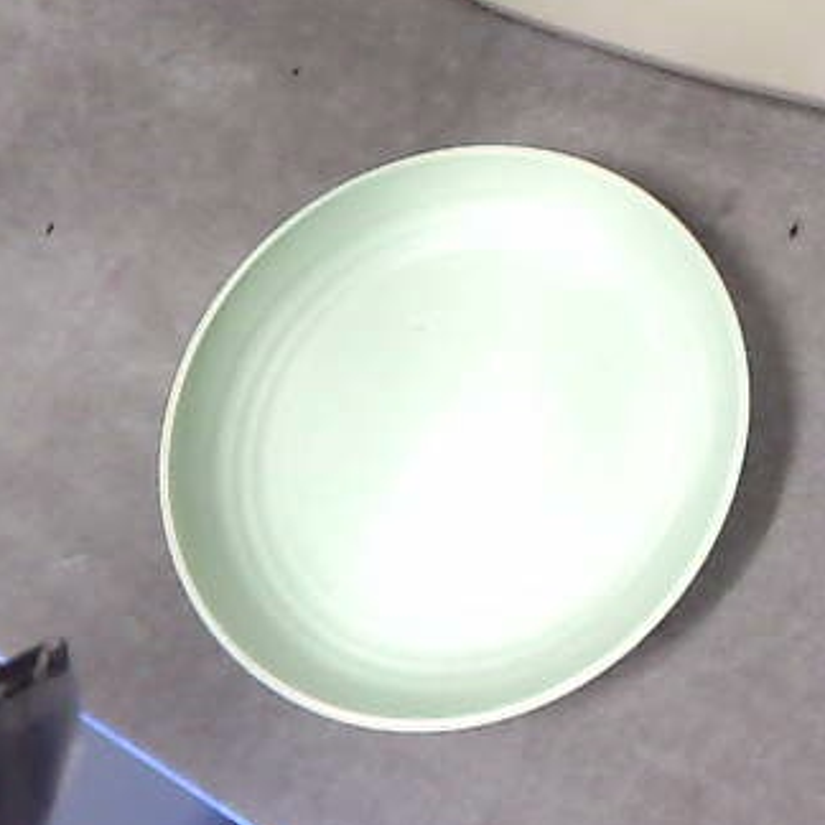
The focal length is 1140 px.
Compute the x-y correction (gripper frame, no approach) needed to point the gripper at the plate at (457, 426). 0.7 cm to the left; 5.9 cm down
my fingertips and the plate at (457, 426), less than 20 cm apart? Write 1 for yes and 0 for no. 0
